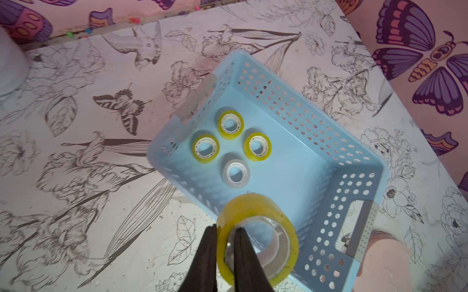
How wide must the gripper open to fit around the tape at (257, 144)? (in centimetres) Approximately 5.2 centimetres.
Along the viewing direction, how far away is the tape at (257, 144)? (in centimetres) Approximately 31.0 centimetres.
